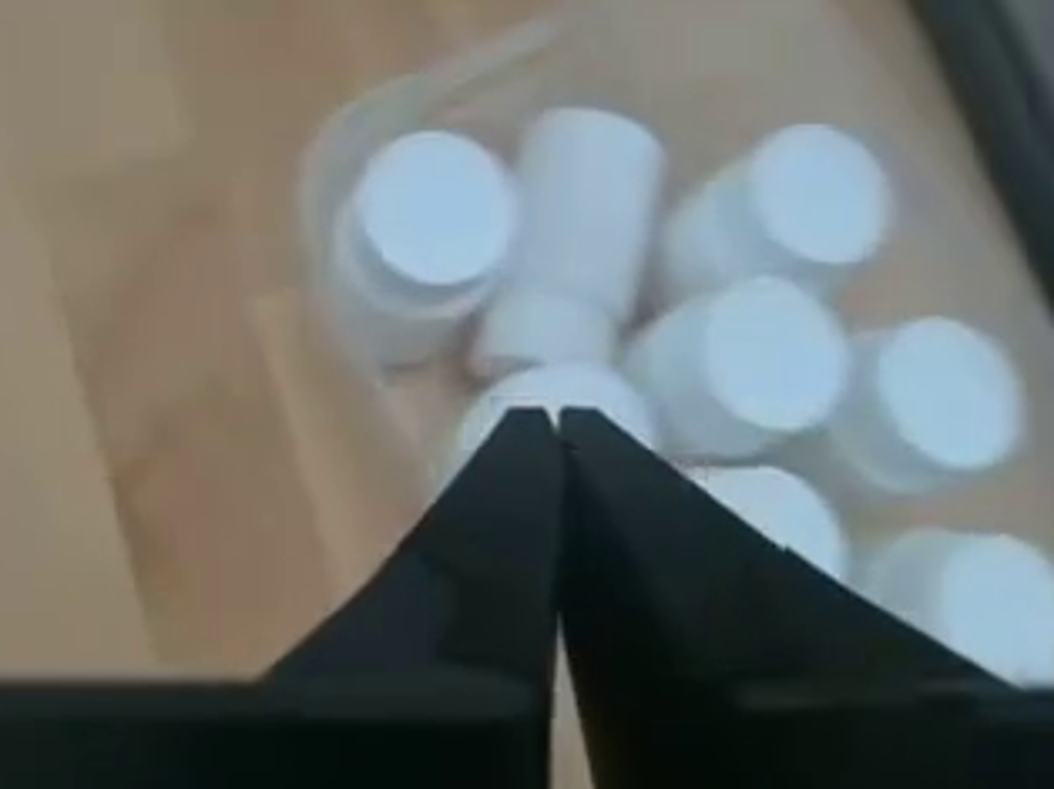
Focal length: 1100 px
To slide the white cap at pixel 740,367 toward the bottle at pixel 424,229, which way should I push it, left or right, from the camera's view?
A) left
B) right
A)
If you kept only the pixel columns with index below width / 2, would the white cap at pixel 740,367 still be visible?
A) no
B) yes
A)
